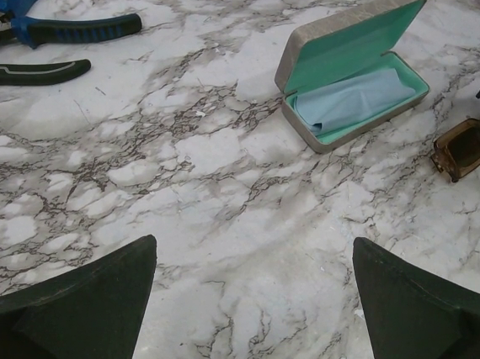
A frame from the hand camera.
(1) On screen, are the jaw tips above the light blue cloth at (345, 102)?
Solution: No
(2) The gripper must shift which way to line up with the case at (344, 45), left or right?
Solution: Right
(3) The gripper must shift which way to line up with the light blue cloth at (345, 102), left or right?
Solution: Right
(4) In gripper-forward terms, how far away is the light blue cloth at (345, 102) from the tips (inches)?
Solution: 8.2 inches
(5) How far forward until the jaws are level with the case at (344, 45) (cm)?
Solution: 21.9 centimetres
